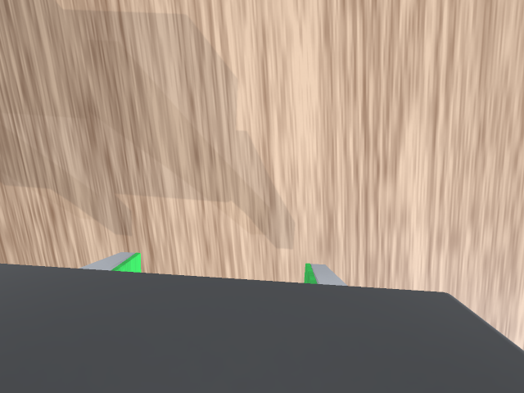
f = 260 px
<question>Where does the spot at pixel (x=282, y=221) sit laterally compared with the fingertips?</question>
<answer>right 2.6 centimeters</answer>
<question>What up/down adjustment of the end effector, in its own frame, centers it on the spot at pixel (x=282, y=221)?</question>
<answer>up 1.8 centimeters</answer>
<question>Operator check: the spot at pixel (x=0, y=237) left or right of TCP?</question>
<answer>left</answer>
